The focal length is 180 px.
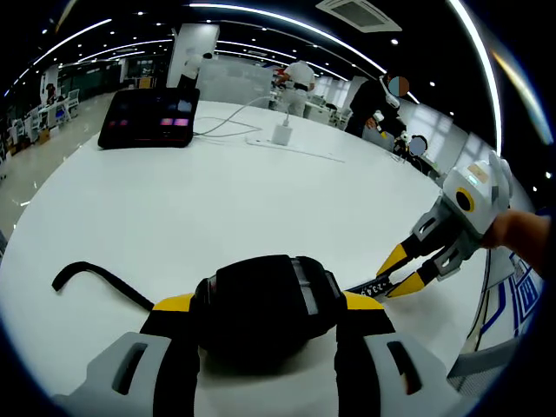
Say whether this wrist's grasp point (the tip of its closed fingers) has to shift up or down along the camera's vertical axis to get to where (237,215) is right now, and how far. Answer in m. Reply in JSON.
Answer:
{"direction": "up", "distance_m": 0.053}

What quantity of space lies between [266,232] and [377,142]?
4.614 ft

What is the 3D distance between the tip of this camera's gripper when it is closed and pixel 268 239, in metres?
0.095

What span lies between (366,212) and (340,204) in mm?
61

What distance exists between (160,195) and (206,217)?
77mm

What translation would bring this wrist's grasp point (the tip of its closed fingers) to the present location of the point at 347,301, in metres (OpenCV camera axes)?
(0.040, -0.006, -0.026)

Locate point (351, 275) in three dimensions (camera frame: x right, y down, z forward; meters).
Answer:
(0.094, 0.078, 0.195)

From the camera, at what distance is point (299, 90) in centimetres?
209.3

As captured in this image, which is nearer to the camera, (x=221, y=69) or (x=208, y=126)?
(x=208, y=126)

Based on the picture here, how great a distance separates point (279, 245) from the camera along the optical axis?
204 millimetres

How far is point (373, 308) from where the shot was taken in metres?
0.079

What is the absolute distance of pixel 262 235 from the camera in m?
0.209

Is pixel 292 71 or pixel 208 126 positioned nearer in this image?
pixel 208 126

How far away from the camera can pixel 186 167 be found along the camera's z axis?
27.5 cm

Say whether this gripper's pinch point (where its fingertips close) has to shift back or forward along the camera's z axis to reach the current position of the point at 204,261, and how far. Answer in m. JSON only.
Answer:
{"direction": "forward", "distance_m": 0.046}

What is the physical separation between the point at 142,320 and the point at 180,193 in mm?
168

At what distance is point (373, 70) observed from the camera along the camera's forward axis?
134.12 inches

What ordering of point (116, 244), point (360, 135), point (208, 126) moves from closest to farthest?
point (116, 244) → point (208, 126) → point (360, 135)

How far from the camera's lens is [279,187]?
301mm

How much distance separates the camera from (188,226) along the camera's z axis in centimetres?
18.8

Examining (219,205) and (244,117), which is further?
(244,117)

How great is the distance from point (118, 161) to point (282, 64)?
6.827m

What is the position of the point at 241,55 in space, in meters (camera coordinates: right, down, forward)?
(-1.071, -5.407, 4.611)

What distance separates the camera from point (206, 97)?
0.817 m

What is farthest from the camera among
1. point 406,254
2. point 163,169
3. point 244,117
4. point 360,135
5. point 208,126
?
point 360,135

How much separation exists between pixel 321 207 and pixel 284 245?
4.55 inches

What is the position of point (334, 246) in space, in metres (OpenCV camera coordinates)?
(0.080, 0.046, 0.226)
